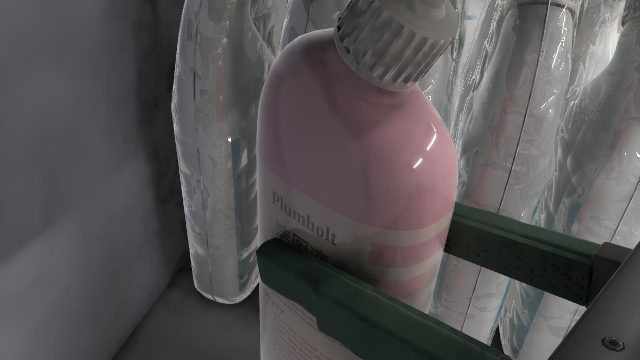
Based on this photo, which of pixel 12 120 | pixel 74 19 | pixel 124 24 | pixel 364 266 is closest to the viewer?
pixel 364 266

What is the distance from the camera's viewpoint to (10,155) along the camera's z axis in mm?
216

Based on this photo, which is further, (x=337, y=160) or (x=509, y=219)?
(x=509, y=219)

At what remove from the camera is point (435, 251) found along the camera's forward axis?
0.171 meters

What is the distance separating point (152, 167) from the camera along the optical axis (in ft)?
1.096

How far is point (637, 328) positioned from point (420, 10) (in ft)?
0.319

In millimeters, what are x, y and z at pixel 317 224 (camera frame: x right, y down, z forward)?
(-1, 16, 171)

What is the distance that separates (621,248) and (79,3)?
10.19 inches

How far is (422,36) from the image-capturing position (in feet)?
0.433

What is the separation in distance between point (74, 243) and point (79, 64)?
9.8cm

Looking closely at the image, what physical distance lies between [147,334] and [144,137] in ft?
0.466

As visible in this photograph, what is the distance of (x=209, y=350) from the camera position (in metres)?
0.337

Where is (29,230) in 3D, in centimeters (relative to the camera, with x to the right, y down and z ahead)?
(-14.2, 2.5, 23.5)

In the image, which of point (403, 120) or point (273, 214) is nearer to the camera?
point (403, 120)

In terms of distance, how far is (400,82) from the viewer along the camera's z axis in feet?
0.483

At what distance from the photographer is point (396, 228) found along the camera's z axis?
0.508 feet

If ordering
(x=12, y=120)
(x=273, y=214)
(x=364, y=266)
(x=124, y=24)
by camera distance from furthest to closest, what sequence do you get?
(x=124, y=24) → (x=12, y=120) → (x=273, y=214) → (x=364, y=266)

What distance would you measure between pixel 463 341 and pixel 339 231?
0.177 ft

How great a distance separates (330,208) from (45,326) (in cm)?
19.1

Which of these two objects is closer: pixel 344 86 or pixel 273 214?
pixel 344 86

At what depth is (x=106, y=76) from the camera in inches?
10.62

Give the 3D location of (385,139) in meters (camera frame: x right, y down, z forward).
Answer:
(0.020, -0.012, 0.148)

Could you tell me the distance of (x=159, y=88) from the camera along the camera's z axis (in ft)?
1.066
